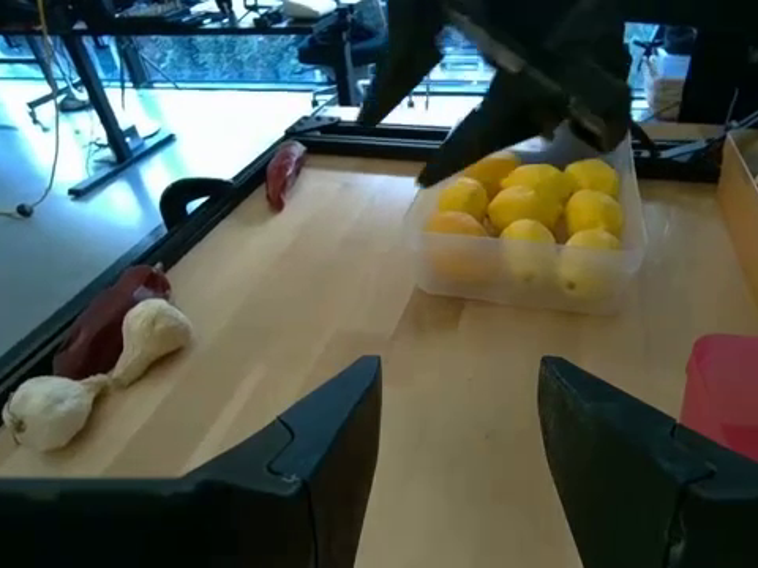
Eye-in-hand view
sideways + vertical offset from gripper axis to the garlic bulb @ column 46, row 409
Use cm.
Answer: 24 to the left, 12 down
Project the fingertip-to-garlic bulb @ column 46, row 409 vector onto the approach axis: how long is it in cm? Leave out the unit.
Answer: 17
